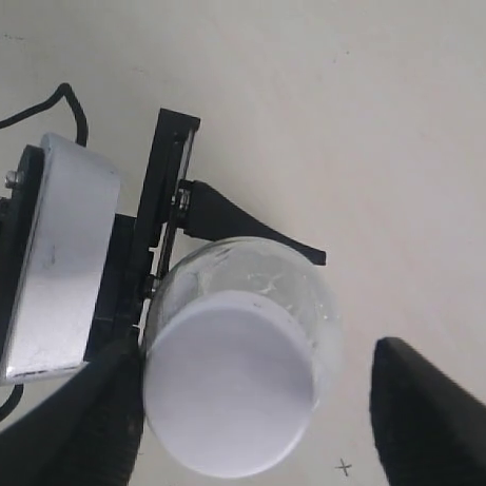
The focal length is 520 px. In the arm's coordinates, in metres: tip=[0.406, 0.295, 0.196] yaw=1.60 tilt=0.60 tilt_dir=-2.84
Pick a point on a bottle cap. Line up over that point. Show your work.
Bottle cap: pixel (229, 385)
Where the gripper would land: (260, 378)
Offset right in the image ≈ -0.006 m
Offset up in the image ≈ -0.002 m
Image right, in the arm's axes = (cos(yaw), sin(yaw)) = (cos(1.60), sin(1.60)) = (-0.029, 1.000)
Image up, in the arm's axes = (-sin(yaw), cos(yaw)) = (-1.000, -0.029)
Move = offset right × image right + offset up × image up = -0.006 × (-0.029, 1.000) + (-0.002) × (-1.000, -0.029) = (0.002, -0.006) m
Goal = tip + move = (0.406, 0.295) + (0.002, -0.006) = (0.408, 0.289) m
Distance to move = √(0.002² + (-0.006)²) = 0.006 m
Lined up before the move (within 0.02 m)? 0.006 < 0.02, so yes
